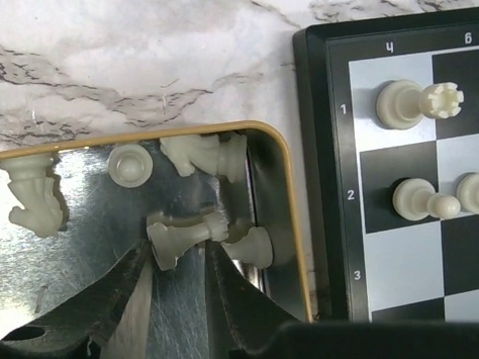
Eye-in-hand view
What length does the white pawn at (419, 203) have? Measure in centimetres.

2

